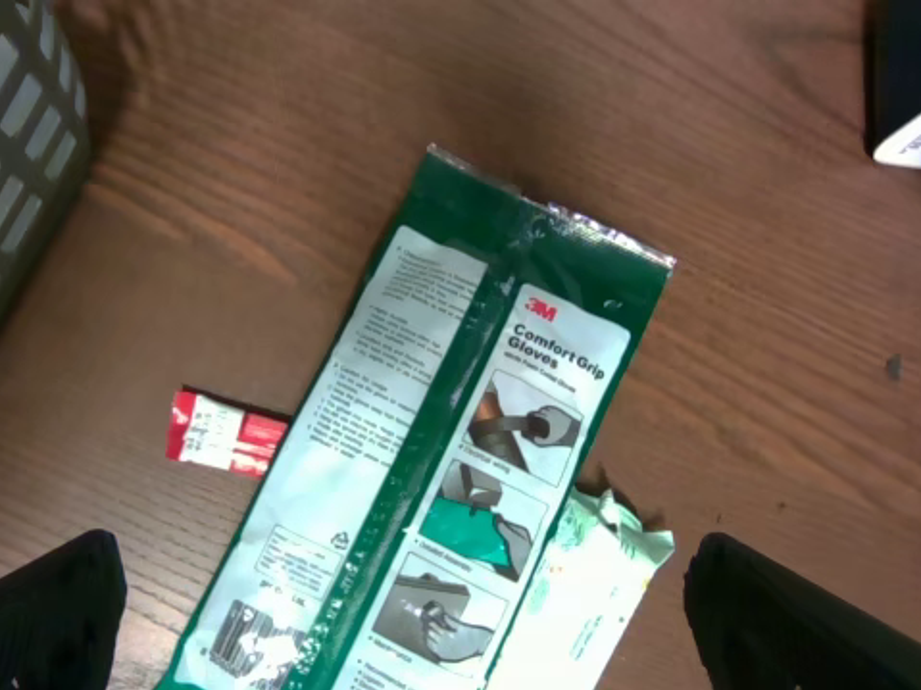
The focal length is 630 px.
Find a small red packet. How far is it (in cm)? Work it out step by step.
Pixel: (227, 433)
Opposite edges: (219, 467), (233, 401)
Span in the image = sqrt((233 - 219)**2 + (467 - 401)**2) = 67 px
Physical span ~ 3.3 cm
Depth = focal length * physical span / span in the image = 630 * 3.3 / 67 = 31.0 cm
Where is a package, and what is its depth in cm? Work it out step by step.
Pixel: (364, 596)
Opposite edges: (297, 415), (547, 540)
Span in the image = sqrt((547 - 297)**2 + (540 - 415)**2) = 280 px
Physical span ~ 13.0 cm
Depth = focal length * physical span / span in the image = 630 * 13.0 / 280 = 29.2 cm
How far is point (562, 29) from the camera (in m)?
0.362
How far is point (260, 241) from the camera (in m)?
0.325
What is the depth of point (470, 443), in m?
0.297
